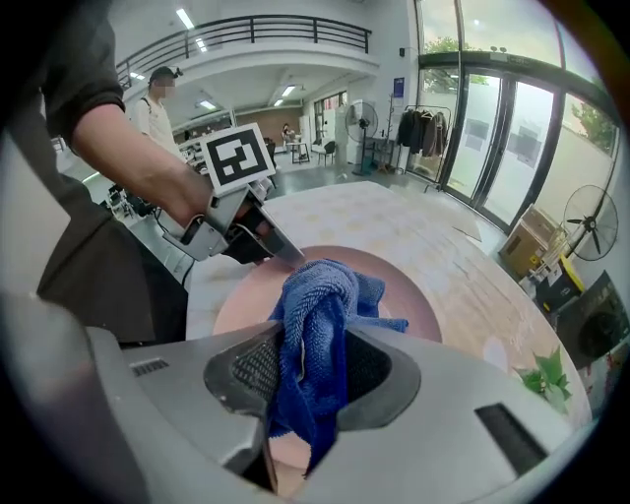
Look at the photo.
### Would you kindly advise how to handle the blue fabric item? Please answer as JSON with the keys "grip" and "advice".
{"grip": "gentle but secure pinch", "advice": "Hold a bunched fold of the fabric and move it slowly so it does not slip or snag."}

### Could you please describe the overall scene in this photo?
A gripper is working at a table in a bright, spacious indoor room, with a person in dark clothing standing close by on the left. In the background there are glass doors, a clothes rack, standing fans and an upper level with a railing.

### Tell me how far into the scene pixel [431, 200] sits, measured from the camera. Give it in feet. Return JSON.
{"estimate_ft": 6.7}

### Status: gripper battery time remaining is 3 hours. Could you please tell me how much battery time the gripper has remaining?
3 hours.

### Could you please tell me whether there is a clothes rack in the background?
Yes, there is.

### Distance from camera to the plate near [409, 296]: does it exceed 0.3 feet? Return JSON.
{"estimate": true}

